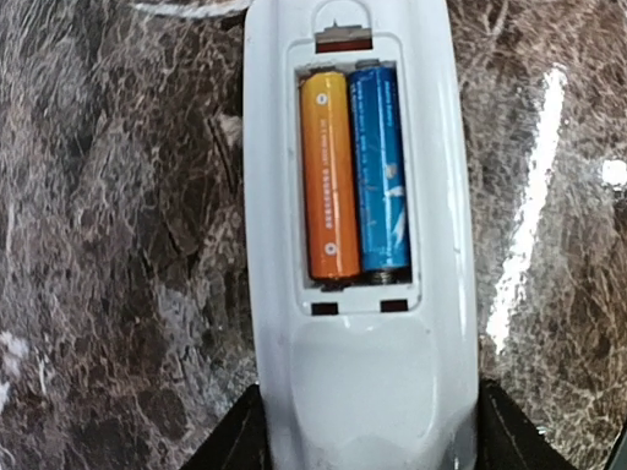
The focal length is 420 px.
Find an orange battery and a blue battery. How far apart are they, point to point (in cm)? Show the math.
Orange battery: at (330, 180), depth ~ 8.4 cm
Blue battery: at (372, 85), depth ~ 8.7 cm
Difference across the image ~ 2.2 cm
Depth difference = 8.7 - 8.4 = 0.3 cm
Distance = sqrt(difference across the image**2 + depth difference**2) = sqrt(2.2**2 + 0.3**2) = 2.2 cm
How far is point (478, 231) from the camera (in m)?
0.10
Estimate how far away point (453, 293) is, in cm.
8.2
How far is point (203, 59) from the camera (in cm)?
11.0
